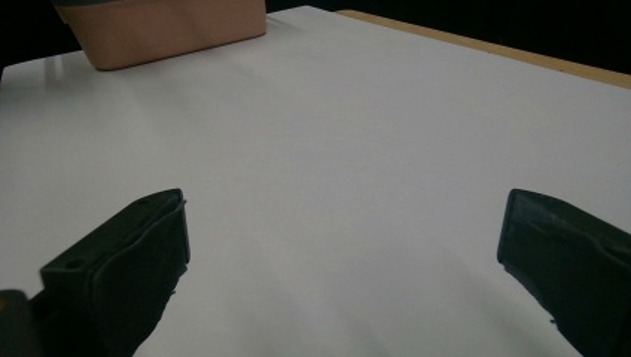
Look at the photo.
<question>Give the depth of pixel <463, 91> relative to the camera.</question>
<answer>It's 30.5 cm away.</answer>
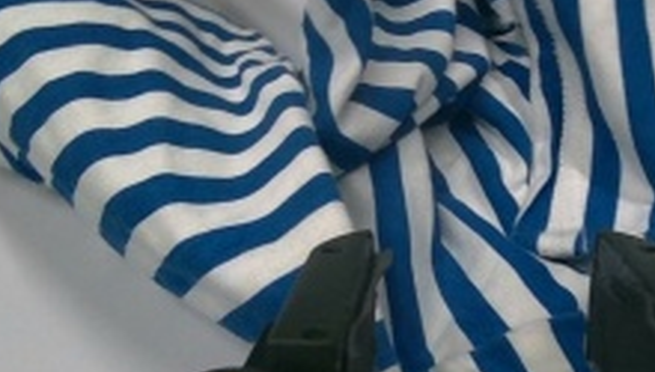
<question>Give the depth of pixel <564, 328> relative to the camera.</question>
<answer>It's 14.3 cm away.</answer>
